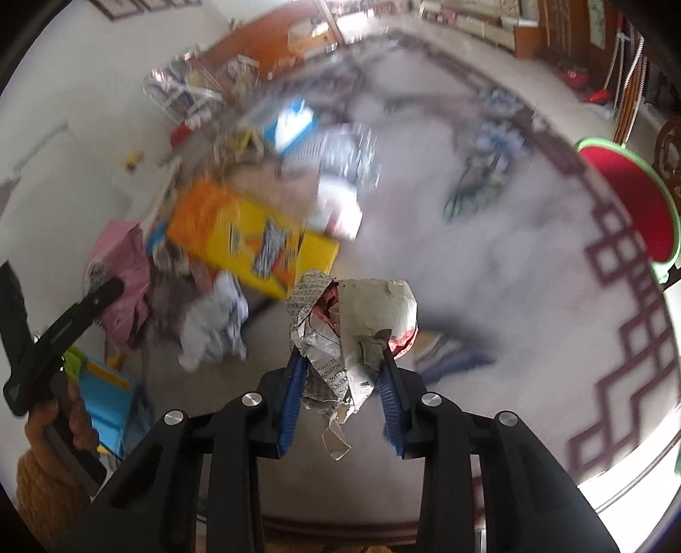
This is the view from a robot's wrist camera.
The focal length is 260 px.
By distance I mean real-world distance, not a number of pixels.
Please estimate how far the point at (290, 249) lies from the point at (353, 331). A rough figure will do. Tell me briefly. approx 4 inches
Is the yellow box at (251, 242) further away from the camera than the point at (509, 460)? yes
Quick one: depth of the point at (497, 290)? A rough figure will do. Tell me briefly. Depth: 7 inches.
Which one is more distant from the lens: the point at (290, 249) or the point at (382, 115)? Tell me briefly. The point at (382, 115), I'd say.
camera to the point at (511, 220) distance pls
A rough figure will do. Tell me briefly. Roughly 7 inches from the viewpoint.
What is the distance between the camera and the point at (242, 252)? A rough figure will do. Tell me briefly. About 7 inches from the camera.
Measure how far the point at (509, 460) and the yellow box at (251, 242) are from each other. A rough figure will do. Answer in a sentence. I'd say 8 inches.
